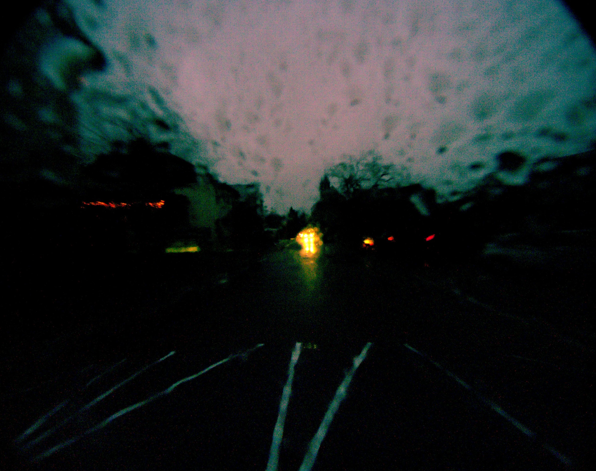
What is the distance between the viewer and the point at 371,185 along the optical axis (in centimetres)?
3203

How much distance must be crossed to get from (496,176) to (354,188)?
2009 centimetres

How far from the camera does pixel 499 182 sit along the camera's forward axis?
28.4 m

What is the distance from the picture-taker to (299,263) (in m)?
11.9

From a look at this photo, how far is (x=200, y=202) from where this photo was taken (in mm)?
18681

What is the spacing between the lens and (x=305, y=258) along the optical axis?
1377 centimetres

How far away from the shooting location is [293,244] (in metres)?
30.6

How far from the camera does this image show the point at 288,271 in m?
9.37

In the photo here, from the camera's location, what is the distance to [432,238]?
53.5 feet

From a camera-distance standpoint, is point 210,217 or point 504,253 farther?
point 210,217

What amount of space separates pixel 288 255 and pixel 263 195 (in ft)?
43.6

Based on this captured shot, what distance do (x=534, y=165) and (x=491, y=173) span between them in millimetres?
4901

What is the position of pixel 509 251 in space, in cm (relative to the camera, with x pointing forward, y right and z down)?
(725, 728, 48)

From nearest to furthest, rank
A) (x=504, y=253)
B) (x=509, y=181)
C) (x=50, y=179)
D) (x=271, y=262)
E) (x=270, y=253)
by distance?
(x=50, y=179)
(x=504, y=253)
(x=271, y=262)
(x=270, y=253)
(x=509, y=181)

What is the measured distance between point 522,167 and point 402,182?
73.4 feet

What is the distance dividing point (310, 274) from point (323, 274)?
50 centimetres

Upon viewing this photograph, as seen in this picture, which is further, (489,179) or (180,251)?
(489,179)

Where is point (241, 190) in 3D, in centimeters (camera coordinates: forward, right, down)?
(3775, -1047, -844)

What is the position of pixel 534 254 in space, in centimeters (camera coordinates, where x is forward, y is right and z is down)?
(668, 750, 53)

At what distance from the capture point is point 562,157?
2343cm

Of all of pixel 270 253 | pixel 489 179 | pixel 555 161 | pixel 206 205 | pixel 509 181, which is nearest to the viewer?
pixel 270 253

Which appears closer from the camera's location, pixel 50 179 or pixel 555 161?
pixel 50 179

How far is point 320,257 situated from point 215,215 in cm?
1163
